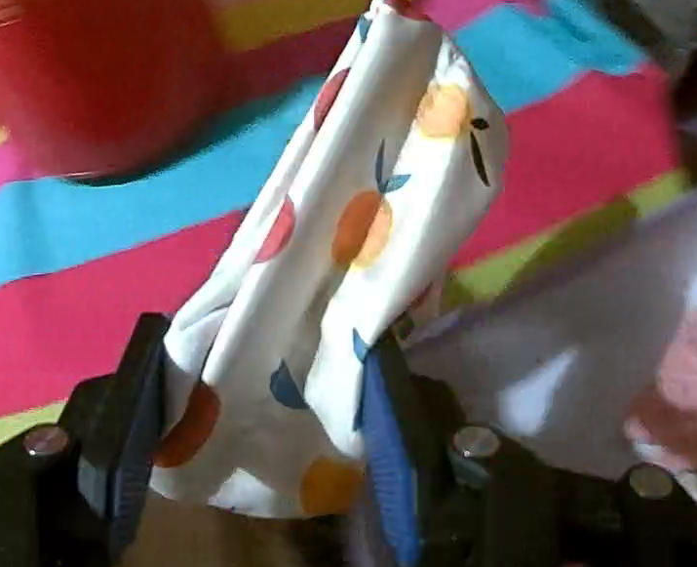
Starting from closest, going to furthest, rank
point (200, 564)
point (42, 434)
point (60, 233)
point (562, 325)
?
1. point (42, 434)
2. point (200, 564)
3. point (562, 325)
4. point (60, 233)

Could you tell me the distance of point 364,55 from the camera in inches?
4.39

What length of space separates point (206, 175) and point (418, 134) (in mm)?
178

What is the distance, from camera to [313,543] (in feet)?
0.634

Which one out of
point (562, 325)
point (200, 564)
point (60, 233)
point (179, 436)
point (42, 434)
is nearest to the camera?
point (42, 434)

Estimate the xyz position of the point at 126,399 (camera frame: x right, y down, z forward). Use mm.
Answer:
(-34, 19, 89)

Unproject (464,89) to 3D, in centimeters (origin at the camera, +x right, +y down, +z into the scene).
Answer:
(2.5, -3.9, 11.8)

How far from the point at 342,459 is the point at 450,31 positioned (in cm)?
25.9

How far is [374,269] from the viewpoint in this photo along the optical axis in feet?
0.377

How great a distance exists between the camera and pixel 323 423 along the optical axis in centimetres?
11.7

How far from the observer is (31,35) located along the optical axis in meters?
0.199

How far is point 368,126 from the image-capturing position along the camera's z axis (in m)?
0.114

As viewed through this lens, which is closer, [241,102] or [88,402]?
[88,402]

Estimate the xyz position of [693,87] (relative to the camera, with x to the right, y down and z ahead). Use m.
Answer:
(0.755, -0.373, 1.085)

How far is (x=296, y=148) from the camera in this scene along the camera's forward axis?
116 mm

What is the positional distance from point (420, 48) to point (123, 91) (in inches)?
6.69

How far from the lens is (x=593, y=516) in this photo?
74 millimetres

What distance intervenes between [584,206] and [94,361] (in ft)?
0.711

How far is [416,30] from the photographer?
0.374 feet

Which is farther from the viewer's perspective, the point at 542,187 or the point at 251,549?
the point at 542,187

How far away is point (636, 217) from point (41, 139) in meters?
0.272

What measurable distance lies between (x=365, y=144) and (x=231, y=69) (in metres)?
0.218

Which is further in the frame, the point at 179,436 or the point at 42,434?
the point at 179,436
